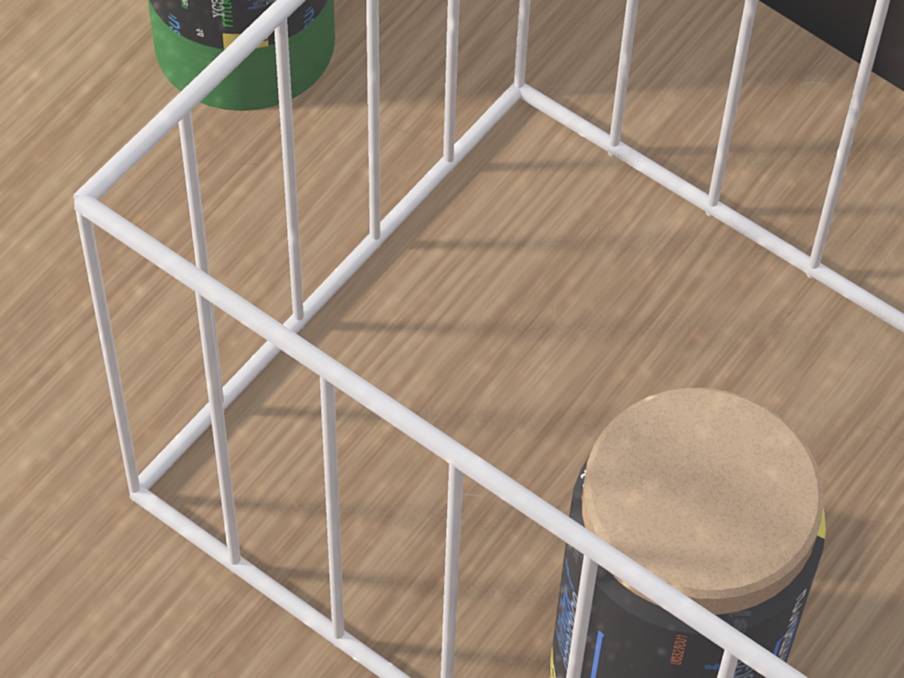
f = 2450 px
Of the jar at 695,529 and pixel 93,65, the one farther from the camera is pixel 93,65.
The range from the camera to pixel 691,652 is 76.5 cm.
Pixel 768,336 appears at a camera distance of 95.6 cm.
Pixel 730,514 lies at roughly 75.3 cm from the camera.
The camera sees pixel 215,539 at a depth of 89.6 cm.
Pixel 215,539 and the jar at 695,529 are 21.8 cm apart.
